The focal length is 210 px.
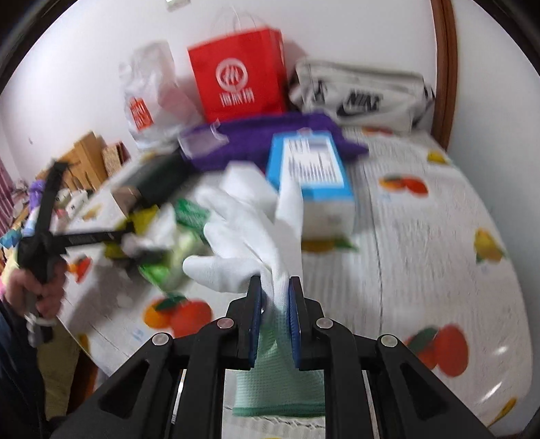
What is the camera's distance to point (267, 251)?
0.137 meters

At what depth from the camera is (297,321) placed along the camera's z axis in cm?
7.7

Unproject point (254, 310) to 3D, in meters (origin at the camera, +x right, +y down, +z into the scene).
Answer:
(-0.007, 0.039, 0.084)

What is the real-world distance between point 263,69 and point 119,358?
1.946 ft

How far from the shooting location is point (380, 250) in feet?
0.656

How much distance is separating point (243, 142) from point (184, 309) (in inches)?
14.54

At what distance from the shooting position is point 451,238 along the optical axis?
7.45 inches

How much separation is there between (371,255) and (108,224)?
0.427 m

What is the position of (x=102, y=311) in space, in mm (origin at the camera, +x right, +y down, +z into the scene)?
(-212, 112, 183)

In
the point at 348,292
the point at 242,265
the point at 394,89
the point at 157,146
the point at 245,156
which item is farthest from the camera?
the point at 157,146

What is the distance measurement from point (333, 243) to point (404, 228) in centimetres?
9.3

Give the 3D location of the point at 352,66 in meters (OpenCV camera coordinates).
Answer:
(0.191, -0.366, 0.376)

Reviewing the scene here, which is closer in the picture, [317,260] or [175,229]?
[317,260]

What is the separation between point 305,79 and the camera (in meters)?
0.434

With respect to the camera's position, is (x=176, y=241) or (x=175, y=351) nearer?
(x=175, y=351)

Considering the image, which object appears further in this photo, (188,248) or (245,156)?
(245,156)

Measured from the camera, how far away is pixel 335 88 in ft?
1.336

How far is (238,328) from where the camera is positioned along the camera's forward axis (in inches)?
2.89

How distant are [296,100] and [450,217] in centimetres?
44.1

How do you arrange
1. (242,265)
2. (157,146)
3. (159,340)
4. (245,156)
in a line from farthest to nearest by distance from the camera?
(157,146) → (245,156) → (242,265) → (159,340)

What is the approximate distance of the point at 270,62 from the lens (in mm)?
404

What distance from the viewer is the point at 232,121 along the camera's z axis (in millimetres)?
492
